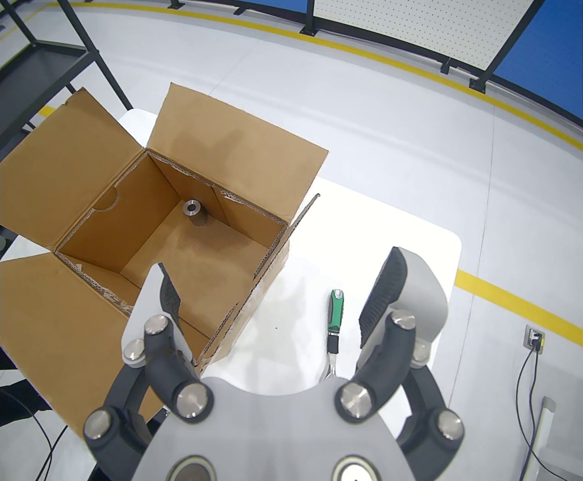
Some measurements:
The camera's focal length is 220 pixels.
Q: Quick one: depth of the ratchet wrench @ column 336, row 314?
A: Estimated at 421 millimeters.
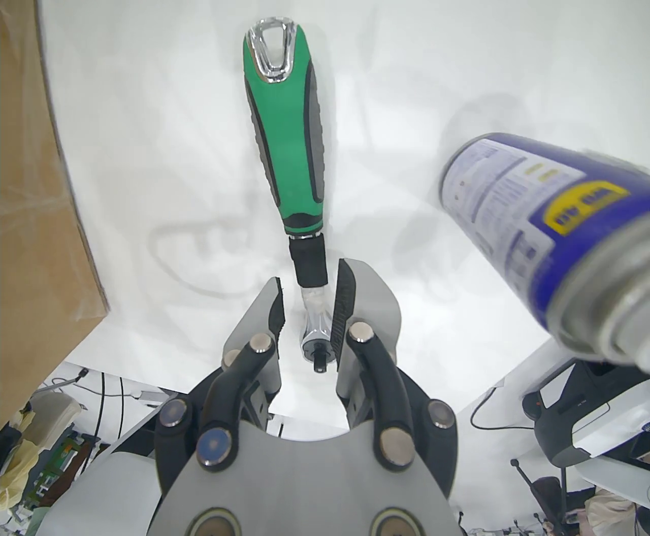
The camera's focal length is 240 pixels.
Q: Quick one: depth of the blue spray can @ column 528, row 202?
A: Estimated at 68 millimeters.
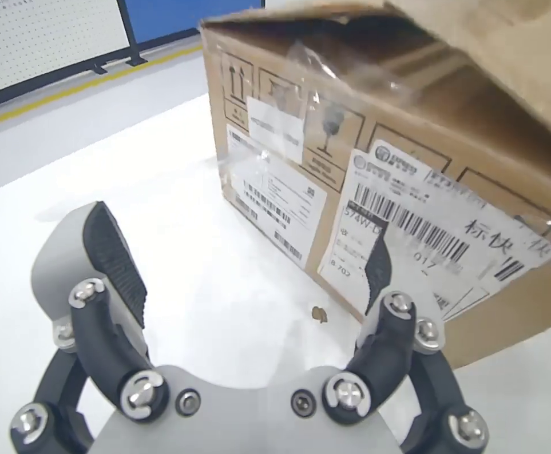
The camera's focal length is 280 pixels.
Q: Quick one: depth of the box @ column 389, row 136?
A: Estimated at 117 millimeters.
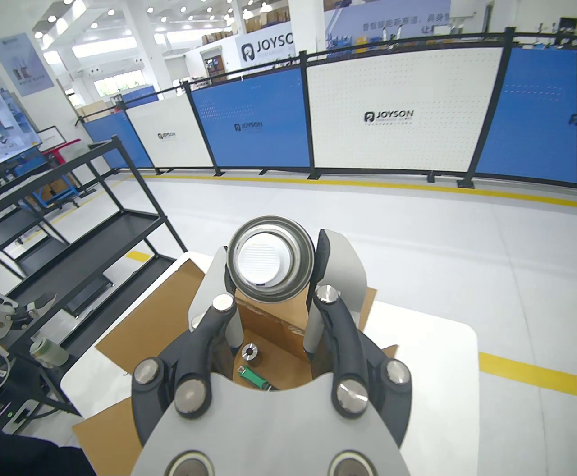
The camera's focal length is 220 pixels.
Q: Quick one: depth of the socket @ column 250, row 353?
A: Estimated at 519 millimeters.
